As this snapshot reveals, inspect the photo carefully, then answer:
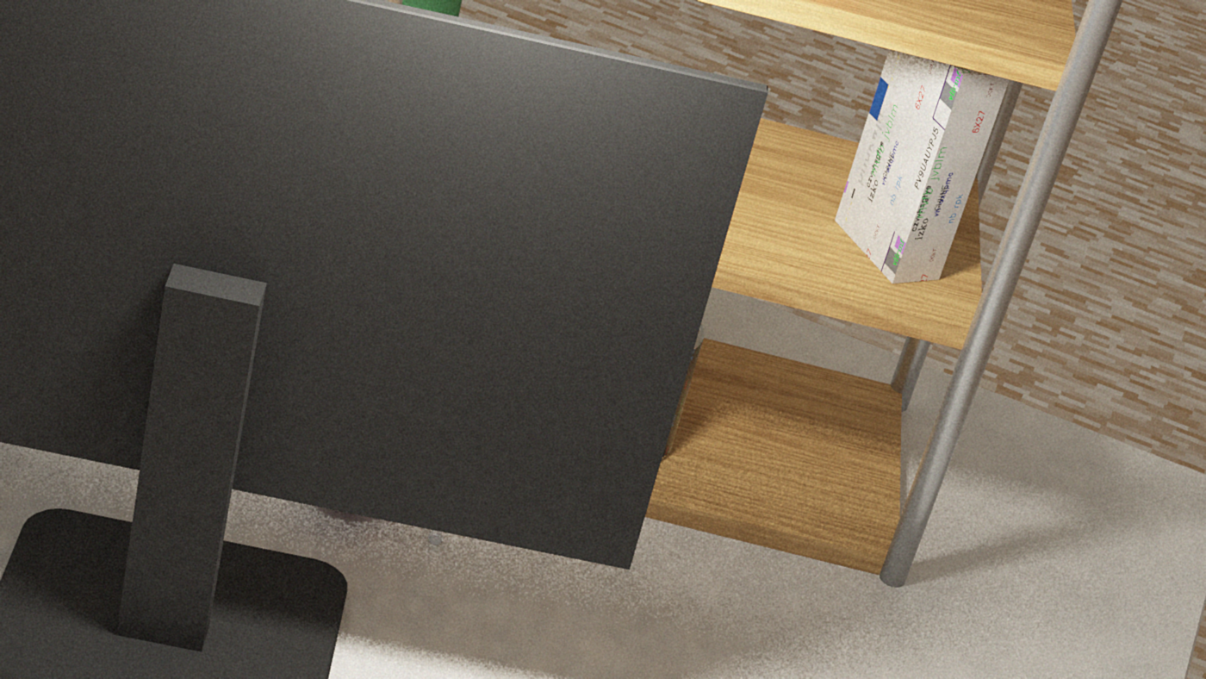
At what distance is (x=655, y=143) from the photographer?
134.2 cm

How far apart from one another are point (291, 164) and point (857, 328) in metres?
1.93

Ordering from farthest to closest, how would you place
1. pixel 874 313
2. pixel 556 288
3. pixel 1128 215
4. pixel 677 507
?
pixel 1128 215, pixel 677 507, pixel 874 313, pixel 556 288

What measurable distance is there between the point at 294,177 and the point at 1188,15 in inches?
128.88

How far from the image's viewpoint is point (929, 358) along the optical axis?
3190mm

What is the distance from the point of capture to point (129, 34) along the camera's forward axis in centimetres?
132.1

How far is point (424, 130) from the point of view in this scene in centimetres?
134.5

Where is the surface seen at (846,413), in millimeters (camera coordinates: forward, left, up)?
(1904, -193, -59)

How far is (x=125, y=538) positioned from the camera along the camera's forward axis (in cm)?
160.4

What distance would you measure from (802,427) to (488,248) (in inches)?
21.64

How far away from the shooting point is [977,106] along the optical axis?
1.60m

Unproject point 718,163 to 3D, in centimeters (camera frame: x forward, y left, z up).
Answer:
(134.7, -6.5, 9.9)

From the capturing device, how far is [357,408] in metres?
1.45

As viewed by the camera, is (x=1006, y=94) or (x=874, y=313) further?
(x=1006, y=94)

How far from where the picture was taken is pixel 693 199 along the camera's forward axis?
4.465ft

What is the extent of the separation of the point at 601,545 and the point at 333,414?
0.19 metres

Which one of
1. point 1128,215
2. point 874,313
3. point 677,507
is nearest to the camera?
point 874,313

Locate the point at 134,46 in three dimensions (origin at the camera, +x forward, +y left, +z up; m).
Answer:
(1.325, 0.259, 0.162)

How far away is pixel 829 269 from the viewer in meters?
1.67

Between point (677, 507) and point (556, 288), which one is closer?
point (556, 288)

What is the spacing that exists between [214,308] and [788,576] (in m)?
0.54

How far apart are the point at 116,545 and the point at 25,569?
0.215 feet

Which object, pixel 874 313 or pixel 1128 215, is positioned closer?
pixel 874 313
